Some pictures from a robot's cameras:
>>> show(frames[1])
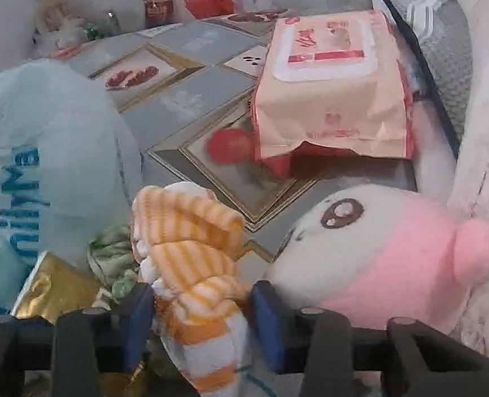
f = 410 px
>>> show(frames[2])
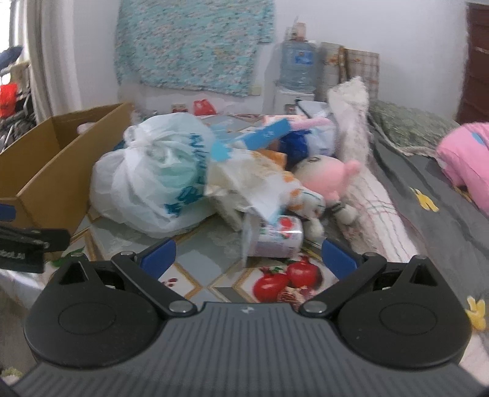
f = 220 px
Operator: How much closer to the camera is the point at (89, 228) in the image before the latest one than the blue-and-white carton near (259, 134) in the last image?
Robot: 0.050 metres.
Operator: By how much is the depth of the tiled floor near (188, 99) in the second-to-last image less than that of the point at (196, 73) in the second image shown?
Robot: 1.325 metres.
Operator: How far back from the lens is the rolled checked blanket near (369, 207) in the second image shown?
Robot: 0.281 metres.
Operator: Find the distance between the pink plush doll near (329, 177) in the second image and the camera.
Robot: 0.295 metres.
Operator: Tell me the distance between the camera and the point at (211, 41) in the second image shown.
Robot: 1.603 metres.
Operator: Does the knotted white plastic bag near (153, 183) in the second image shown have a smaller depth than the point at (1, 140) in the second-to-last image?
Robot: No.
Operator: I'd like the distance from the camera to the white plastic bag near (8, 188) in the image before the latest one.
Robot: 0.225 metres.
